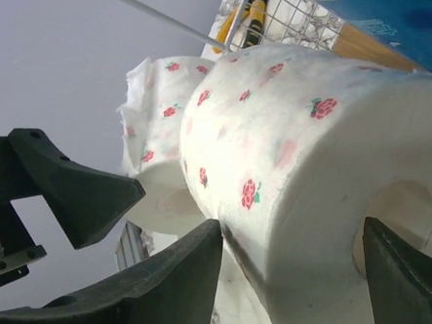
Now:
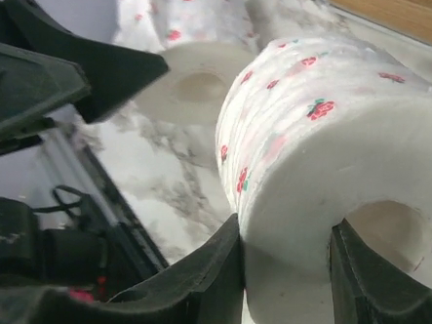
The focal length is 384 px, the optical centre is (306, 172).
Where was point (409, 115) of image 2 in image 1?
moved
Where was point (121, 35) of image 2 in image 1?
[123, 155]
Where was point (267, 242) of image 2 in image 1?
moved
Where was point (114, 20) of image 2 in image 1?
hidden
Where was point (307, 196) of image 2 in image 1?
moved
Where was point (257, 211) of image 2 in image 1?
moved
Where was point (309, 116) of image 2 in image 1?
moved
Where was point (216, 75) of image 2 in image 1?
hidden
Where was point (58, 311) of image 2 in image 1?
on the gripper
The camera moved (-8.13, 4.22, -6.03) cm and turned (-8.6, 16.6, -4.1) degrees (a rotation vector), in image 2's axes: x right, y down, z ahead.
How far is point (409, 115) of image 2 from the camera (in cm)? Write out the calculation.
Match in image 1: it moved, so can't triangulate
Depth by eye ≈ 11.0 cm
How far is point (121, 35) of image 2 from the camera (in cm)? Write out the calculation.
Match in image 1: (123, 155)
Lens distortion: small
With the camera's turn undone = (123, 155) rotated by (8.6, -16.6, 4.1) degrees = (-43, 65)
Parallax in x = -43 − 121 = -164 px
Pixels from centre = -43 − 306 = -349 px
Depth = (focal length × move right − pixels from centre × move ahead) ÷ parallax = (384 × (-8.13) − (-349) × (-6.03)) ÷ (-164) = (-3121.92 − 2104.47) ÷ (-164) = -5226.39 ÷ (-164) = 31.9 cm
